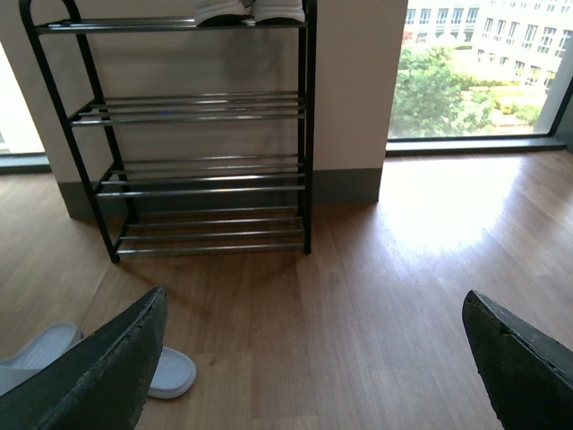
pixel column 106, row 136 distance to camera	94.1 cm
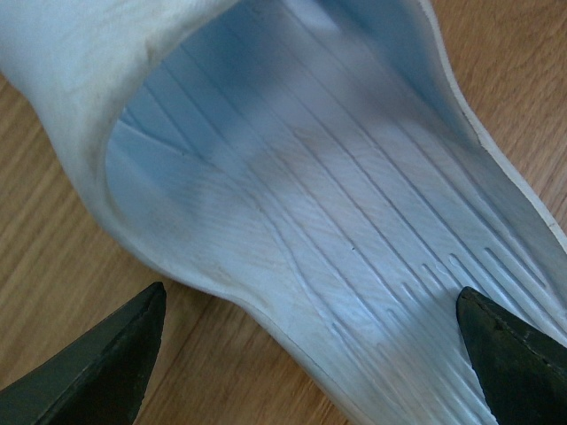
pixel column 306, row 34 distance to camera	11.5 cm
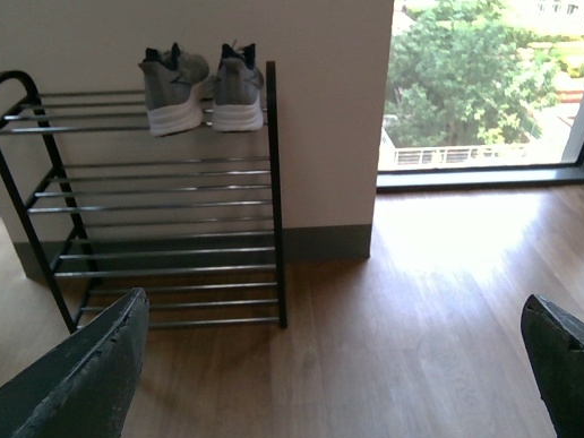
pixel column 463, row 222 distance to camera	131.8 cm
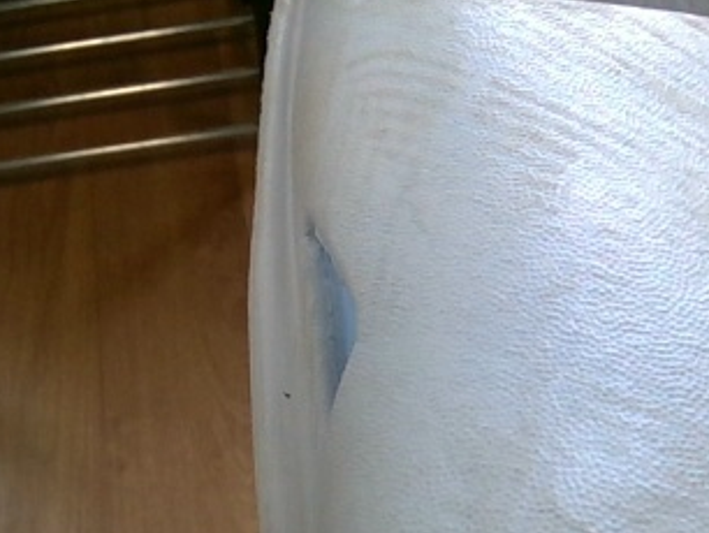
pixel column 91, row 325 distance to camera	61.8 cm
